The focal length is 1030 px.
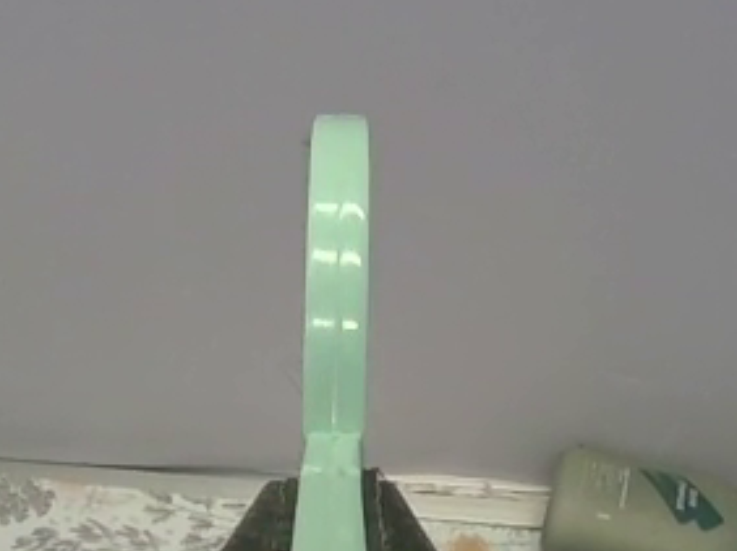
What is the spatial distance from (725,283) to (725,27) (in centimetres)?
16.3

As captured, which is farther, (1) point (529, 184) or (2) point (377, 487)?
(1) point (529, 184)

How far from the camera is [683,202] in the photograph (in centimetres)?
55.9

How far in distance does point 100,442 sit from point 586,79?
0.447 metres

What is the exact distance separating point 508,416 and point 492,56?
27.2cm

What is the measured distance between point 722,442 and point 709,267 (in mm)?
161

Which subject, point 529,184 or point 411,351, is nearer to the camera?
point 529,184

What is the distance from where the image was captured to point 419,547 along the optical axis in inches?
4.56

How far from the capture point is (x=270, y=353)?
67.6cm

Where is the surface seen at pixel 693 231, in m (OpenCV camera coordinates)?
(0.178, -0.023, 0.572)

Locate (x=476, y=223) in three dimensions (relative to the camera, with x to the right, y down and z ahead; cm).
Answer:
(6.1, -2.8, 58.4)

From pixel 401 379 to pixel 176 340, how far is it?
151mm

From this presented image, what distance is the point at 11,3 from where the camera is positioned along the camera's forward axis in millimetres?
520

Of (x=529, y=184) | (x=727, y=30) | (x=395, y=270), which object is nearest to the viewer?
(x=727, y=30)

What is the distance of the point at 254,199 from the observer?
23.22 inches

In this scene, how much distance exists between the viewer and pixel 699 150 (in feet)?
1.759

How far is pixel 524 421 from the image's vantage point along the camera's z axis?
0.696 meters

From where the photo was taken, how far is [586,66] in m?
0.512

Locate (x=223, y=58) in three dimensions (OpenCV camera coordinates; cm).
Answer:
(-7.4, -10.9, 53.0)

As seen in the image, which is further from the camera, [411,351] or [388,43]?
[411,351]

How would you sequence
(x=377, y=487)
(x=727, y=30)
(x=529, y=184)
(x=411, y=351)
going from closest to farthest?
(x=377, y=487), (x=727, y=30), (x=529, y=184), (x=411, y=351)

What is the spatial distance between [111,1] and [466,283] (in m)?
0.253

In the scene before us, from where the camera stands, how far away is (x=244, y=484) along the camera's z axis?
0.746 m
